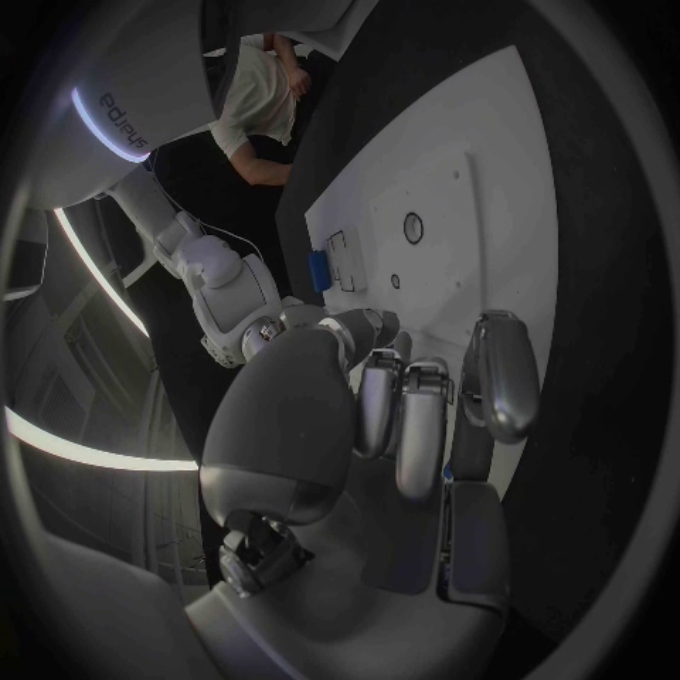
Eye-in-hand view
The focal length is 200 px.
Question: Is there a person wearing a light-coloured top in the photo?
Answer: Yes, a person in a light-coloured top is partly visible near the top.

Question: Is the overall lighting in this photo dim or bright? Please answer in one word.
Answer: Dim

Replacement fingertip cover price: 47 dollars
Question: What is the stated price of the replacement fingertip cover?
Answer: 47 dollars

Question: Find the depth of the blue block at x=318, y=271. Answer in cm. Answer in JSON.
Answer: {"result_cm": 32.1}

Question: Under 10 centimetres from the camera, the spot at pixel x=320, y=257? Answer in JSON.
Answer: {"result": false}

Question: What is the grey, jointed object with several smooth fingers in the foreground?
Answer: A robotic hand

